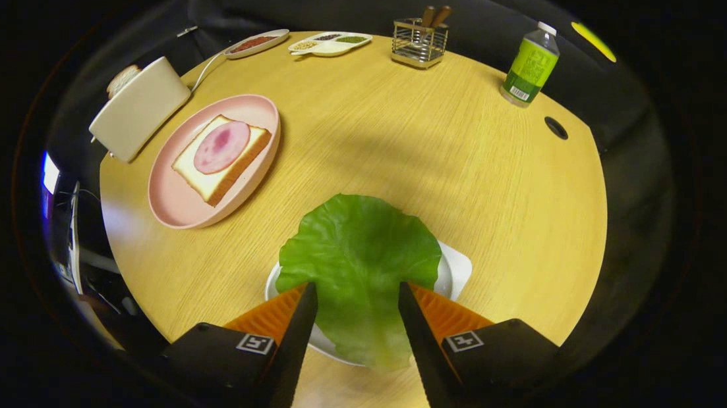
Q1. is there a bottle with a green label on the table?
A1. yes, there is

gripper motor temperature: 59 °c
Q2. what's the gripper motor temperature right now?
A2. the gripper motor is at 59 °c.

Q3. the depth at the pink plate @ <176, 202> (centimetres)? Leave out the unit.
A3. 18.8

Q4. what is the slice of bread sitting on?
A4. the slice of bread is on the pink plate.

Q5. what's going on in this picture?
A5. a gripper is reaching toward a big green leaf on a white plate, on a wooden table with a sandwich in progress, a toaster, a bottle and some small dishes.

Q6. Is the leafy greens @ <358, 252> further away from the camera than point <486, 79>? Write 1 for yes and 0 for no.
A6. 0

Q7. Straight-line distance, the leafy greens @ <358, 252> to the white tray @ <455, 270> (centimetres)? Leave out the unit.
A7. 8.5

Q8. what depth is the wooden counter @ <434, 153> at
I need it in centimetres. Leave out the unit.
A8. 22.1

